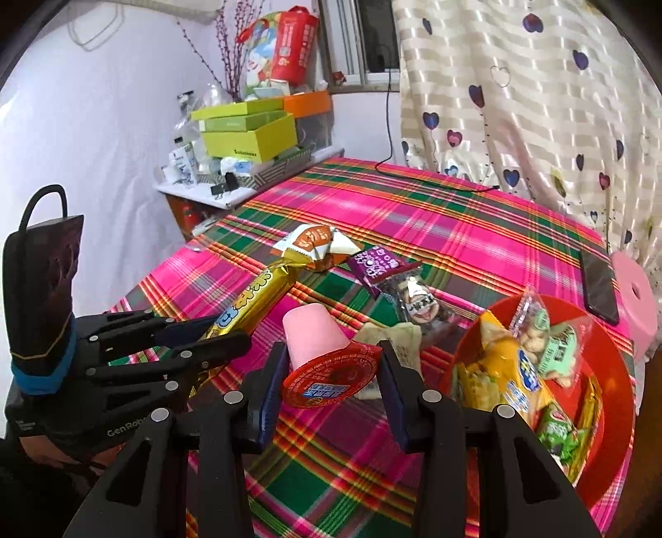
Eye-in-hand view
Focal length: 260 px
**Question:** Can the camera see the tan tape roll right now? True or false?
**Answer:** False

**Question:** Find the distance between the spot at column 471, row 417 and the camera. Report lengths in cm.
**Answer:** 6.6 cm

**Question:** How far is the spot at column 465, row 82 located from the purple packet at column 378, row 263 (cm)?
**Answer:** 58.5 cm

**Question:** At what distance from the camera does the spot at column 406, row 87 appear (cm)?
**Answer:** 51.7 cm

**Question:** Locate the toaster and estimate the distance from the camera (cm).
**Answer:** Not in view

